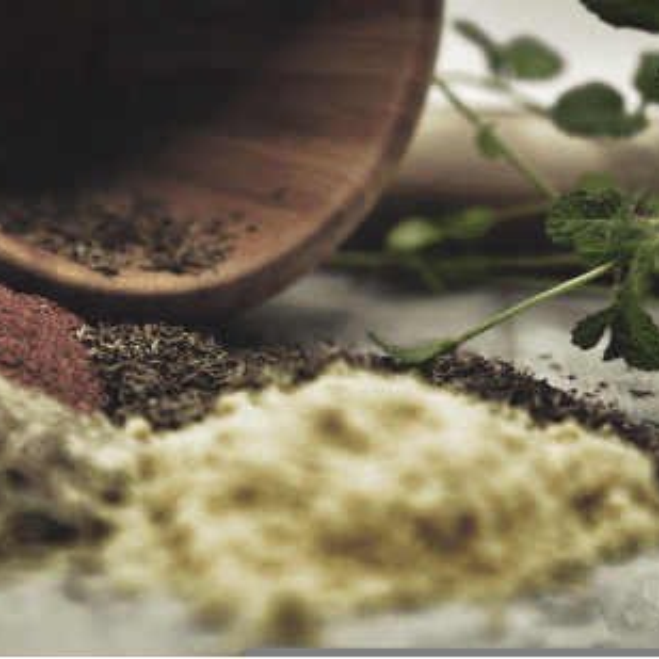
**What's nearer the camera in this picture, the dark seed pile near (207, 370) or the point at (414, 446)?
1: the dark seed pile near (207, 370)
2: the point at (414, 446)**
2

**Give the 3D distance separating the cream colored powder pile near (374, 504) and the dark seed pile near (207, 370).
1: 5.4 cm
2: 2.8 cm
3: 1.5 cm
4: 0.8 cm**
1

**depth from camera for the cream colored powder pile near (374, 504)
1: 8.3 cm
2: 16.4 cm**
2

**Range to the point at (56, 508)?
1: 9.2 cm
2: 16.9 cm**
2

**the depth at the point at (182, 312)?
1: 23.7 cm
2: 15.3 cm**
1

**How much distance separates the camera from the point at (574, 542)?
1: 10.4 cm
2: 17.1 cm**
2

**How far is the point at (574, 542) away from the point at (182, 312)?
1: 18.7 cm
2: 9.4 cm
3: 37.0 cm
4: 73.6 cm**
2

